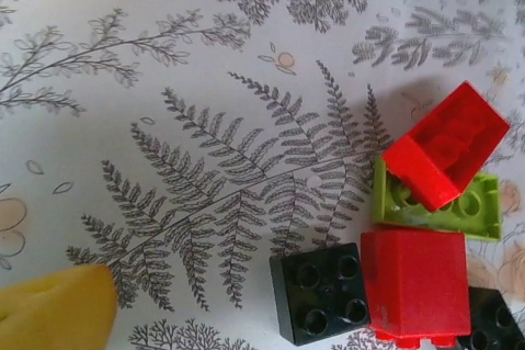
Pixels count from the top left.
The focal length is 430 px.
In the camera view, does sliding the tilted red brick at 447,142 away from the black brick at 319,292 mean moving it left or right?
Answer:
right
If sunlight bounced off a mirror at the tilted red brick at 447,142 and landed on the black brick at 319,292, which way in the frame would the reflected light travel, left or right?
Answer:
left
